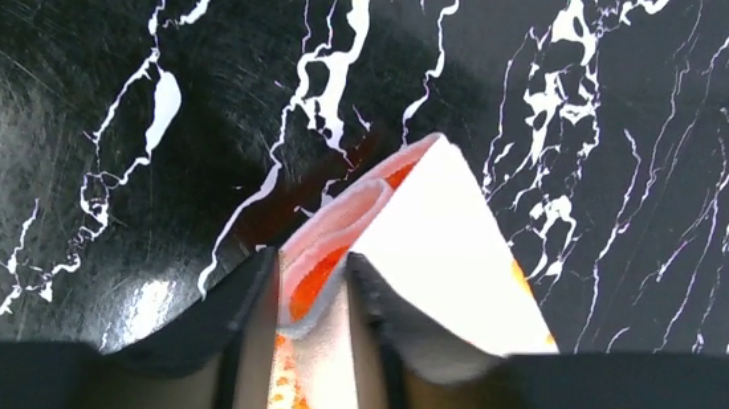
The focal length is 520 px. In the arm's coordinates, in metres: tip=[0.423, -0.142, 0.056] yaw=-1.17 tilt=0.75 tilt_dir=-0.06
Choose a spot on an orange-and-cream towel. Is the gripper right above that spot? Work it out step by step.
Orange-and-cream towel: at (436, 275)
Spot straight below the gripper: (266, 229)
Error right in the picture ≈ 0.044 m
Error up in the picture ≈ -0.009 m
Picture right, in the arm's axes = (cos(yaw), sin(yaw)) = (cos(-1.17), sin(-1.17)) = (0.390, -0.921)
Picture up, in the arm's axes = (-sin(yaw), cos(yaw)) = (0.921, 0.390)
Move = error right * picture right + error up * picture up = 0.044 * (0.390, -0.921) + (-0.009) * (0.921, 0.390) = (0.009, -0.044) m
Goal = tip + move = (0.423, -0.142) + (0.009, -0.044) = (0.432, -0.186) m
Length of the move = sqrt(0.009^2 + (-0.044)^2) = 0.045 m
Lined up (within 0.02 m)? 0.045 >= 0.02, so no
